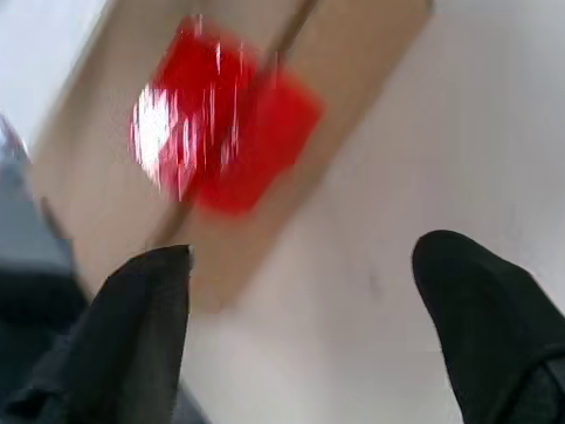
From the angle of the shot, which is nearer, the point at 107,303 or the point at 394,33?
the point at 107,303

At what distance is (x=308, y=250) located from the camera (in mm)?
201

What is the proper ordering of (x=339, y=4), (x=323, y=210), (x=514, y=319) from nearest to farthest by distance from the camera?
(x=514, y=319) → (x=339, y=4) → (x=323, y=210)

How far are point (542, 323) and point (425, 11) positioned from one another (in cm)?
14.2

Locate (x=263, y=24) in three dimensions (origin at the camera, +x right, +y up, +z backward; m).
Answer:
(-0.006, 0.057, -0.140)

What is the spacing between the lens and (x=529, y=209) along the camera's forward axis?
15.1 centimetres

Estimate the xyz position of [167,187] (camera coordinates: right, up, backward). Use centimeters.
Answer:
(-3.7, 0.8, -14.8)

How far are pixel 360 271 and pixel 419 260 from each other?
86mm

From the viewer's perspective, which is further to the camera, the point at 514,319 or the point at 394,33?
the point at 394,33

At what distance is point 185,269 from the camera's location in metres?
0.094

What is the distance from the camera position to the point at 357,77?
16.9 cm

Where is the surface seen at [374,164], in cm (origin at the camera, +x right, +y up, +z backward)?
(3.7, 2.0, -18.7)

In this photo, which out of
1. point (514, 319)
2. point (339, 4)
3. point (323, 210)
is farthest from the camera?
point (323, 210)

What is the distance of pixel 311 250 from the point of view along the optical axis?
0.655 feet

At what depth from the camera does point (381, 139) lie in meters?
0.187

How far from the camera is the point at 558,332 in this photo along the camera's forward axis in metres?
0.063

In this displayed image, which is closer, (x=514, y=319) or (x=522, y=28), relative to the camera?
(x=514, y=319)

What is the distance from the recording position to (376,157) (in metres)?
0.187

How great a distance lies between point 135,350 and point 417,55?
0.162 m

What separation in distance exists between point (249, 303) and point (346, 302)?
2.05 inches

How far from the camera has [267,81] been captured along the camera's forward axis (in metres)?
0.141
